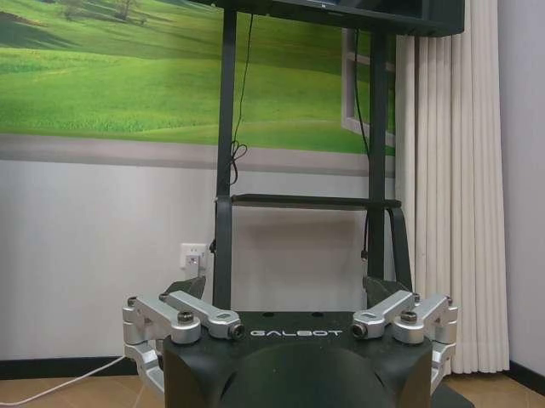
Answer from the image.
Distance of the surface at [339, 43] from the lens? 123.4 centimetres
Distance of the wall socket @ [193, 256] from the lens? 110.4 centimetres
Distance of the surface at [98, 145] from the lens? 109.8 centimetres
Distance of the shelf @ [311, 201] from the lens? 90.2 centimetres
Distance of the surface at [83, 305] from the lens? 107.8 centimetres
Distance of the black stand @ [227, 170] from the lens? 101.9 centimetres
